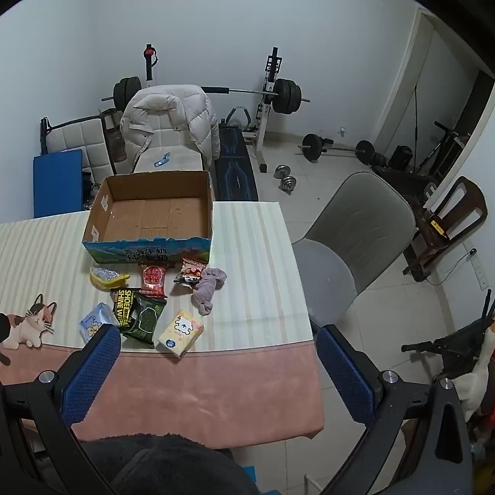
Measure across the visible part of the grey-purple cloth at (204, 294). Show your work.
Real size ≈ 11.4 cm
Edge pixels: (198, 309), (217, 268)
Size in the image = √((217 - 198)² + (309 - 268)²) = 45 px
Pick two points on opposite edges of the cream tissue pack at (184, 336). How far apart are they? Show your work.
Real size ≈ 6.8 cm
Edge pixels: (169, 324), (193, 343)
Size in the image = √((193 - 169)² + (343 - 324)²) = 31 px
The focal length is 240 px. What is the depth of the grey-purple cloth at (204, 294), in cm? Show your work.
Depth = focal length · real size / size in the image = 240 · 11.4 / 45 = 60.8 cm
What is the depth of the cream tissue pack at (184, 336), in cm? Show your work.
Depth = focal length · real size / size in the image = 240 · 6.8 / 31 = 52.6 cm
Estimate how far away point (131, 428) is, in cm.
40.1
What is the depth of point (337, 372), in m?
0.090
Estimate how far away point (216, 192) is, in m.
1.713
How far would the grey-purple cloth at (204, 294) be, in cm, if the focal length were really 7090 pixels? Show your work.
Depth = focal length · real size / size in the image = 7090 · 11.4 / 45 = 1796.1 cm
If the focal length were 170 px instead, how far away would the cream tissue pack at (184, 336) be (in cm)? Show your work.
Depth = focal length · real size / size in the image = 170 · 6.8 / 31 = 37.3 cm
